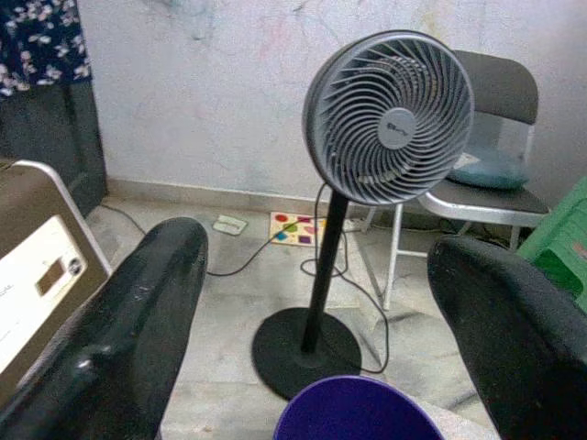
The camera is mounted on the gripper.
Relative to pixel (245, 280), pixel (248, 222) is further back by 0.237 m.
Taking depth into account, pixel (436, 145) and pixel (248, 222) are 0.908 m apart.
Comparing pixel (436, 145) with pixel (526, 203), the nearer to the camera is pixel (436, 145).
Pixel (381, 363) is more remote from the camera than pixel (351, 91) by 0.458 m.
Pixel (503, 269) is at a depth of 0.075 m.
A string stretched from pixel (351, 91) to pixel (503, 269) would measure 0.480 m.
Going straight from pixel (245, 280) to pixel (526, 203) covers 0.848 m.
